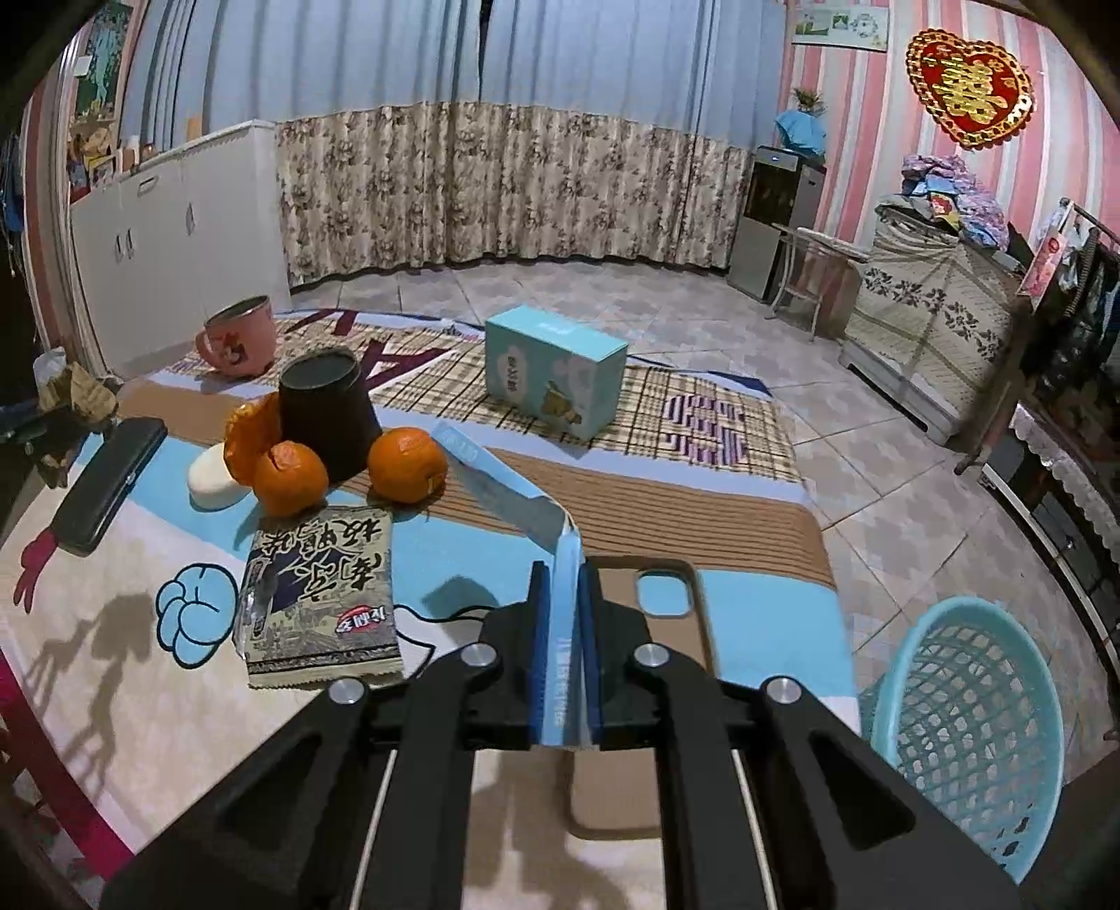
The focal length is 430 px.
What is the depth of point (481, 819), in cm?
12.7
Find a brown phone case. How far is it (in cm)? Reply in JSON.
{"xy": [612, 788], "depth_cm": 14.1}
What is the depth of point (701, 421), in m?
0.363
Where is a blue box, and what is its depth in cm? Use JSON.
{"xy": [550, 365], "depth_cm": 31.0}
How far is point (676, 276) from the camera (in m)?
2.513
